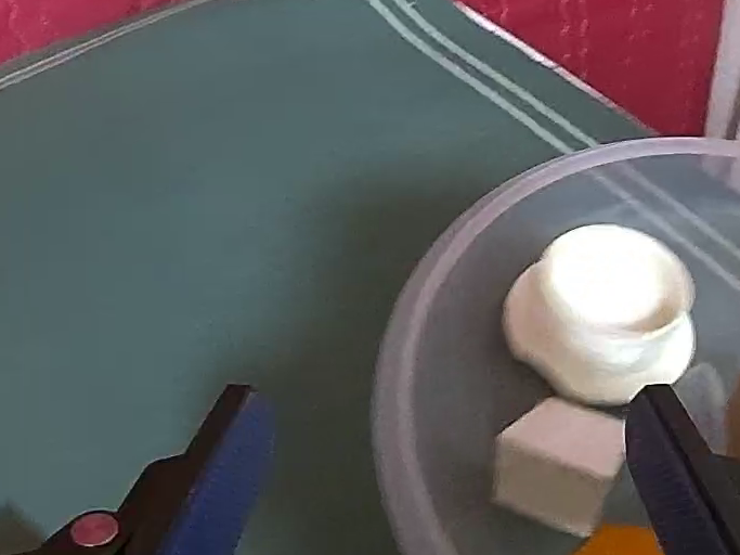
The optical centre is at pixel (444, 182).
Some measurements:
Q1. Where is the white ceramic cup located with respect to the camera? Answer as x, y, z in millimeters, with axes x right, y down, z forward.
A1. [44, 30, 200]

